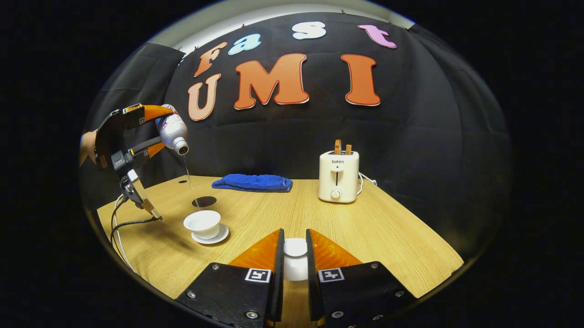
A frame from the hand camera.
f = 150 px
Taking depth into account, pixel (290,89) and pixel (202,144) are fifty centimetres apart.
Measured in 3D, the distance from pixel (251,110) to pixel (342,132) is thirty-seven centimetres.
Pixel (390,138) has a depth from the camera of forty-seven centimetres.
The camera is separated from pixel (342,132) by fifty-one centimetres.
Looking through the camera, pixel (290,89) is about forty-eight centimetres away.
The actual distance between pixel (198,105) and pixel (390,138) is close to eighty-eight centimetres.
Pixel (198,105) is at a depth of fifty-seven centimetres.
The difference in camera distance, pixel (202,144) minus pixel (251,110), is ten centimetres.
